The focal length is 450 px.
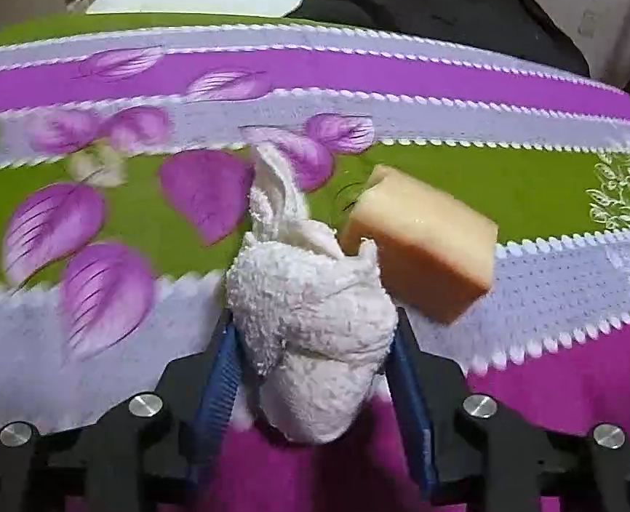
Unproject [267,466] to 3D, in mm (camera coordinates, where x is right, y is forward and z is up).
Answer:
(-14, 122, -63)

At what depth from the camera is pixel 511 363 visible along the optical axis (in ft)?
0.51

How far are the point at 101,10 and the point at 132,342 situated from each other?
1.59 m

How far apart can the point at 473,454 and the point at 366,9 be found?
109.3 centimetres

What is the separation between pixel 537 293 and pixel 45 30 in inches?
13.08

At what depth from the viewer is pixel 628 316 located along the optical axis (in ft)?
0.59

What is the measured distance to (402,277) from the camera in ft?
0.48

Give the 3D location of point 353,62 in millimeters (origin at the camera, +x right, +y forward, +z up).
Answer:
(25, 260, 121)

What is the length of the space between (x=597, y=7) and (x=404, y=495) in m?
1.59

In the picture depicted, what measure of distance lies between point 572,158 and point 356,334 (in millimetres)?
229

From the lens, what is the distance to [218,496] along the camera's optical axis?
0.11 metres

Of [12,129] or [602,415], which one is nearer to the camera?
[602,415]

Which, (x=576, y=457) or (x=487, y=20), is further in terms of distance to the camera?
(x=487, y=20)

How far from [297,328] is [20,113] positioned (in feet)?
0.63

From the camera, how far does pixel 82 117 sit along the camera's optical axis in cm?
19.1

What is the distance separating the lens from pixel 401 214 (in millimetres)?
137

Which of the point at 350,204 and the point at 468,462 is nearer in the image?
the point at 468,462

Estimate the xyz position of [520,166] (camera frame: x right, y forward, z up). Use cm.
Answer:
(11.6, 22.9, 4.8)

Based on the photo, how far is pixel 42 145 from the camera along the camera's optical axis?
17.6 centimetres

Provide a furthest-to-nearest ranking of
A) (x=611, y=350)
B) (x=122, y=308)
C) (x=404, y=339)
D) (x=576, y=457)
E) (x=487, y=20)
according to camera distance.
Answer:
1. (x=487, y=20)
2. (x=611, y=350)
3. (x=122, y=308)
4. (x=404, y=339)
5. (x=576, y=457)

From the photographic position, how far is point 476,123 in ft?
0.81

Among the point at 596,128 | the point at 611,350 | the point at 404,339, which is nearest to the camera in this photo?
the point at 404,339

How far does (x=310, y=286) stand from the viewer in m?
0.10
